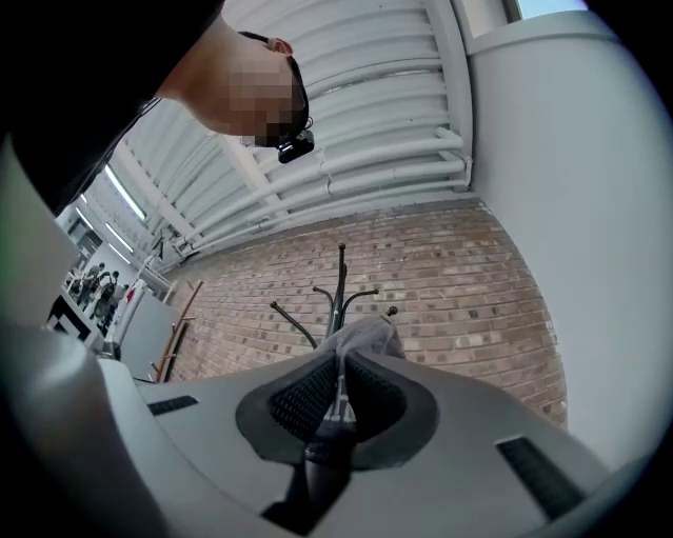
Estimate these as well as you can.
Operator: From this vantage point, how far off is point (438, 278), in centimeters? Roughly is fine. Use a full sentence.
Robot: The camera depth at point (438, 278) is 72 centimetres.
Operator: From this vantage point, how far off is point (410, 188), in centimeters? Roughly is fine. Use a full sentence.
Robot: The camera depth at point (410, 188) is 106 centimetres.
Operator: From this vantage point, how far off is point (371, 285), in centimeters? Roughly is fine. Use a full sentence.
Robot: The camera depth at point (371, 285) is 84 centimetres.
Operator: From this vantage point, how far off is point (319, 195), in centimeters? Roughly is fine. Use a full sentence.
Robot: The camera depth at point (319, 195) is 120 centimetres.
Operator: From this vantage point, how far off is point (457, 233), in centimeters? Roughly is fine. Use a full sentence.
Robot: The camera depth at point (457, 233) is 85 centimetres.
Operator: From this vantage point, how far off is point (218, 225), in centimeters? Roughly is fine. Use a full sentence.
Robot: The camera depth at point (218, 225) is 183 centimetres.
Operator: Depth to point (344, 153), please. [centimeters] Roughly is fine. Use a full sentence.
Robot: From where the picture was taken, point (344, 153) is about 125 centimetres away.
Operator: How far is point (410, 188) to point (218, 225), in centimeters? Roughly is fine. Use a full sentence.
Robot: The Euclidean distance from point (410, 188) to point (218, 225) measures 228 centimetres.
